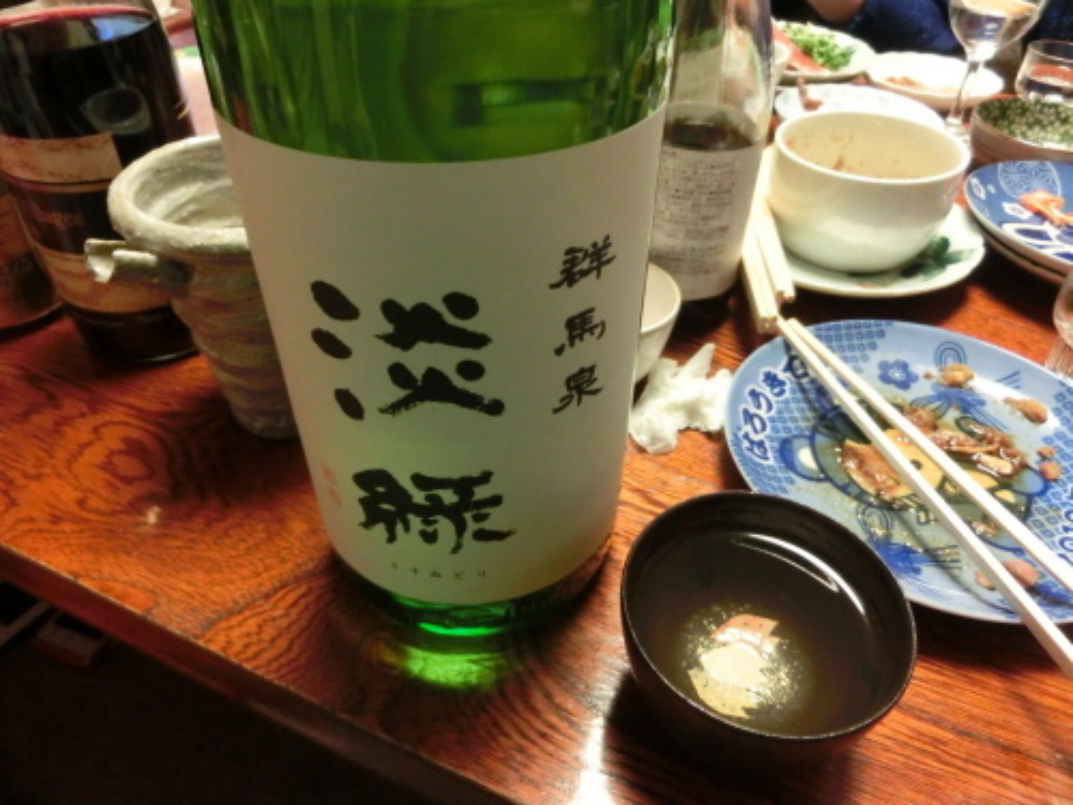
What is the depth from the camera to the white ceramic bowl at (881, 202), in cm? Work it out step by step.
Opposite edges: (769, 172), (966, 172)
Physical span across the line of sight: about 10.5 cm
Span in pixels = 966 - 769 = 197 px
Focal length: about 740 px
Depth = focal length * physical span / span in pixels = 740 * 10.5 / 197 = 39.4 cm
